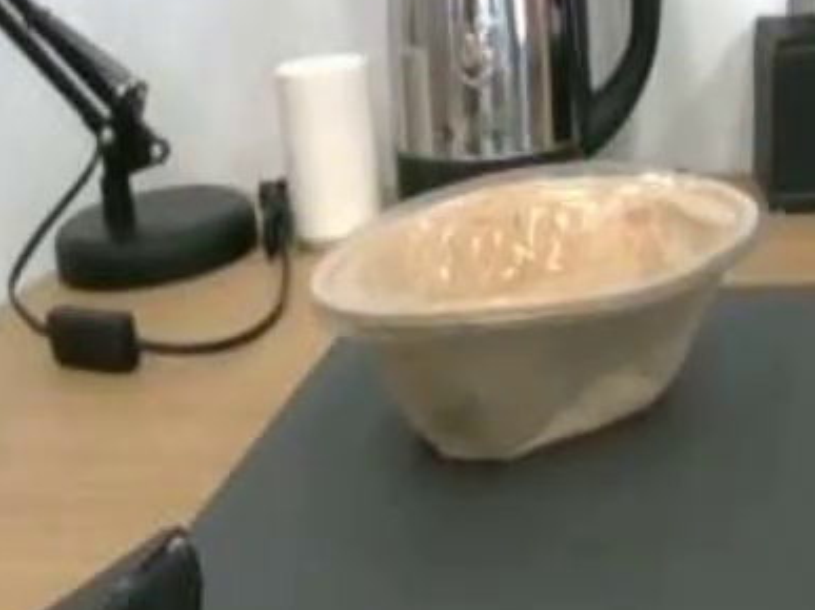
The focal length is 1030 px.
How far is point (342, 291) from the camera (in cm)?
41.6
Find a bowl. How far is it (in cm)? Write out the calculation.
Position in the image: (578, 322)
Edge pixels: (379, 359), (756, 225)
Size in the image = √((756 − 379)² + (359 − 225)²) = 400 px
Real size ≈ 16.1 cm
Depth = focal length × real size / size in the image = 1030 × 16.1 / 400 = 41.5 cm
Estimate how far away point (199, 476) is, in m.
0.444
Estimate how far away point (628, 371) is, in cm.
42.5
